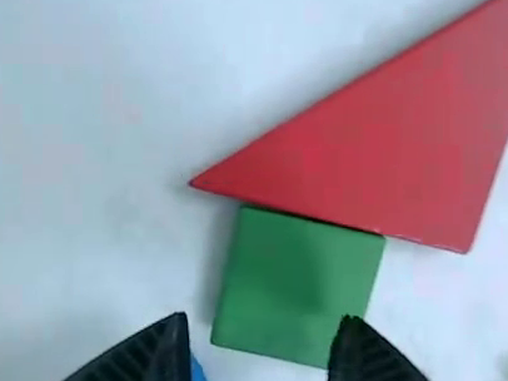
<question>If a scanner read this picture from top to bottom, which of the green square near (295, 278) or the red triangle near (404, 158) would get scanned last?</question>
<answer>the green square</answer>
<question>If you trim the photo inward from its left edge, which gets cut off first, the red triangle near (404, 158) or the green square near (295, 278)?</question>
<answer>the green square</answer>
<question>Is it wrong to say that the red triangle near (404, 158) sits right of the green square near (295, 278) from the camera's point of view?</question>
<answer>no</answer>
